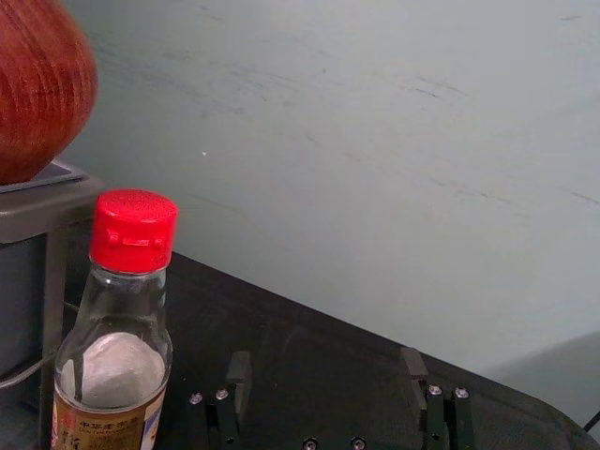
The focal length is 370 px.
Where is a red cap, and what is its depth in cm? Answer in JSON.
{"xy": [134, 220], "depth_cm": 13.2}
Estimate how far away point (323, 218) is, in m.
0.687
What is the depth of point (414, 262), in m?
0.674
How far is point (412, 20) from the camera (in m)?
0.557
